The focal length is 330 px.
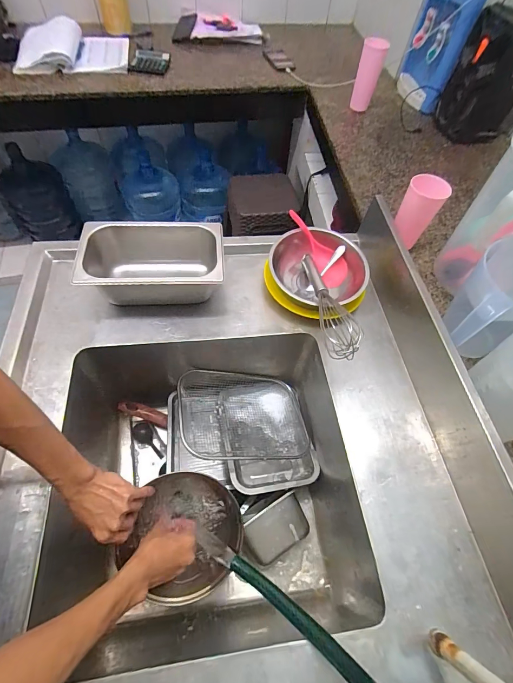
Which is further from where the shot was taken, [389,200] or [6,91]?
[6,91]

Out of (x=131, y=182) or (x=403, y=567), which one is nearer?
(x=403, y=567)

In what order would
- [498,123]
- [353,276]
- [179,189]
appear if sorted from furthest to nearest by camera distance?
[179,189]
[498,123]
[353,276]

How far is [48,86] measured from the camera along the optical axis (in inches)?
43.73

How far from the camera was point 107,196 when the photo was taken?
172.3 centimetres

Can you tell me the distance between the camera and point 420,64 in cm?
115.5

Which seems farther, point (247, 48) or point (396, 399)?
point (247, 48)

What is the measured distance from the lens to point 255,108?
128.8 cm

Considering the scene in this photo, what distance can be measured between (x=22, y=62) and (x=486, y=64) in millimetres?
1460

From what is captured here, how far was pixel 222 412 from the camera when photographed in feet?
2.512

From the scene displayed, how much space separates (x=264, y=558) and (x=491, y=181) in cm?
83.3

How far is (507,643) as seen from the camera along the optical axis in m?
0.422

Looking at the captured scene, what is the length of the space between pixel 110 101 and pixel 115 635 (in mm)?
1491

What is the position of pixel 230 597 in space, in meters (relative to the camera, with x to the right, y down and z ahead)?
(-0.053, 0.519, 0.666)

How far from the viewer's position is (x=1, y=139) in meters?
1.496

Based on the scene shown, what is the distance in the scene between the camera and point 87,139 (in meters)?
1.566

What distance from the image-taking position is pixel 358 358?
637 millimetres

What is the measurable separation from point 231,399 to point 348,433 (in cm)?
32.4

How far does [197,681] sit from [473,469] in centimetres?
46.3

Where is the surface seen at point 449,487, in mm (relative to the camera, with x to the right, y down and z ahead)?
(305, 231, 520)

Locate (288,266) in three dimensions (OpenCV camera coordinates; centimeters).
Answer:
(7.4, -17.6, 76.7)

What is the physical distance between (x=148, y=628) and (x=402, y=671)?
0.466 meters

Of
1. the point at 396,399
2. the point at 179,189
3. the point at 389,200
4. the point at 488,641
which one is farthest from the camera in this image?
the point at 179,189
